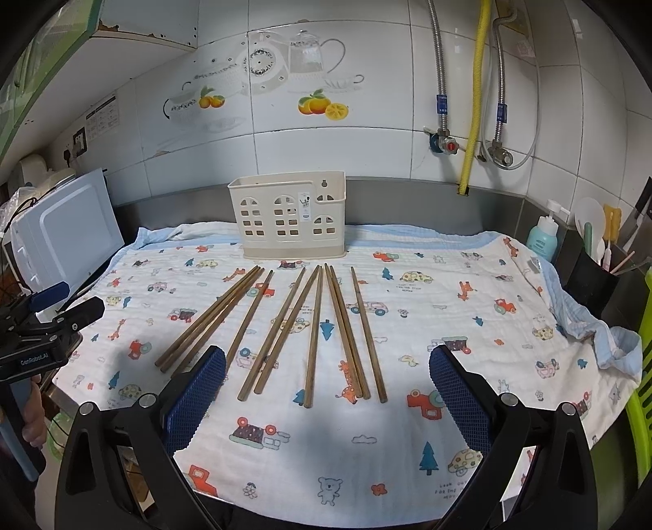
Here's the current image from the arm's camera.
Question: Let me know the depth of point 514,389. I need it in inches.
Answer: I'd say 8.2 inches.

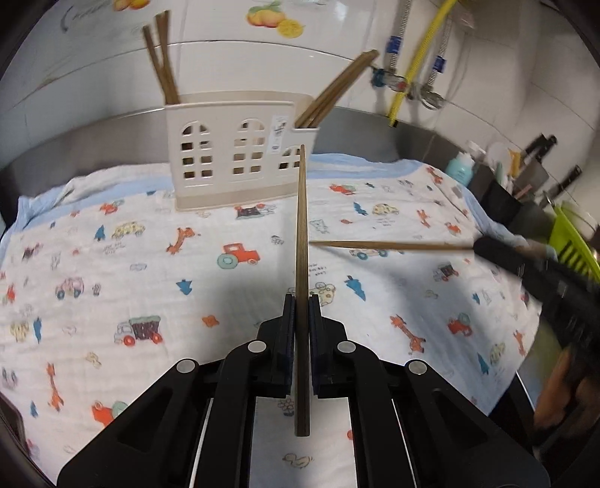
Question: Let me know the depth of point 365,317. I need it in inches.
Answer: I'd say 8.5 inches.

